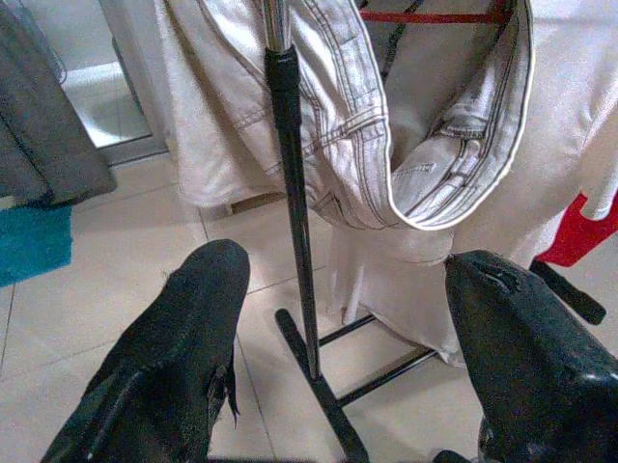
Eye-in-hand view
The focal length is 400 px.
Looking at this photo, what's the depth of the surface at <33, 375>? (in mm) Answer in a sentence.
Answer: The camera sees the surface at <33, 375> at a depth of 912 mm.
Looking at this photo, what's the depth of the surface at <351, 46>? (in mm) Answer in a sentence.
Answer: The camera sees the surface at <351, 46> at a depth of 299 mm.
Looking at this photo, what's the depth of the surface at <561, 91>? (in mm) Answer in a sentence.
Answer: The camera sees the surface at <561, 91> at a depth of 446 mm.
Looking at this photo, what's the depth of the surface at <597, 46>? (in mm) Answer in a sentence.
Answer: The camera sees the surface at <597, 46> at a depth of 406 mm.
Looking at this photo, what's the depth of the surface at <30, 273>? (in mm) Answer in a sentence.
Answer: The camera sees the surface at <30, 273> at a depth of 1090 mm.
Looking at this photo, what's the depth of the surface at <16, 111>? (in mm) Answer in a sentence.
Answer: The camera sees the surface at <16, 111> at a depth of 1002 mm.
